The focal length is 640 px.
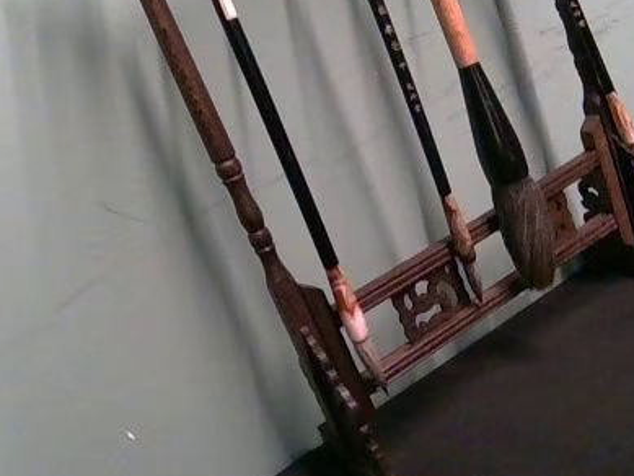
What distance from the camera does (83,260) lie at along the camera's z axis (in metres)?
0.368

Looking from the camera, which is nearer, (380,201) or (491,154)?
(491,154)

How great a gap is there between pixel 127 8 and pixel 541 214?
0.252 meters

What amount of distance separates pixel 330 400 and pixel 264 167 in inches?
5.87

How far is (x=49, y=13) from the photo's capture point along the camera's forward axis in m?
0.326

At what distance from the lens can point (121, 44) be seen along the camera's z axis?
343 millimetres

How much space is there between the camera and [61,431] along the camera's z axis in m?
0.390

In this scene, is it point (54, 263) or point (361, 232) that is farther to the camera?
point (361, 232)

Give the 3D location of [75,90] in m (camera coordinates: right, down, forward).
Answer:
(-0.131, -0.080, 0.341)

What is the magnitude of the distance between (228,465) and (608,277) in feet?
0.928

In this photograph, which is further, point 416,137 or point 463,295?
point 416,137

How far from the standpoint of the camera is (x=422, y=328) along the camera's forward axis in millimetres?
351

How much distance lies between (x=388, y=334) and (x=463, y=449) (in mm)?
79

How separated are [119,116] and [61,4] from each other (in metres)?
0.066

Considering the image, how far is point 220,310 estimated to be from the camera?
40.3cm

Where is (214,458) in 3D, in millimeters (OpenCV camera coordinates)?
(-65, 140, 422)

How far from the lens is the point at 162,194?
14.67 inches

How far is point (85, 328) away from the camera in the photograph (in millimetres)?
379

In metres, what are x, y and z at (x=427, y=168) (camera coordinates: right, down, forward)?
(0.075, -0.047, 0.431)

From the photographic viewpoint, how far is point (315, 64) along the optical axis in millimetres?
385

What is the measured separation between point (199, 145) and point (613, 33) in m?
0.326
